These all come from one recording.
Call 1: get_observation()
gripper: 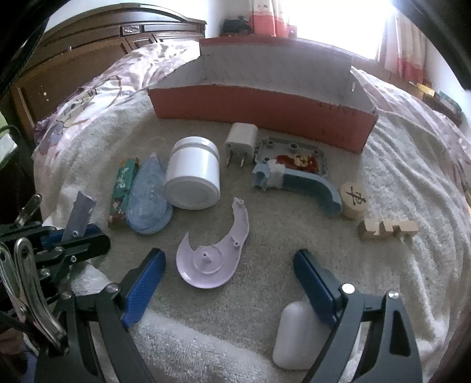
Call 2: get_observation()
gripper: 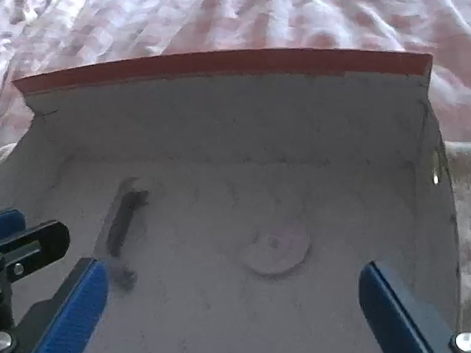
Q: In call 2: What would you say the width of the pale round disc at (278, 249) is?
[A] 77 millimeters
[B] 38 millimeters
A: [B]
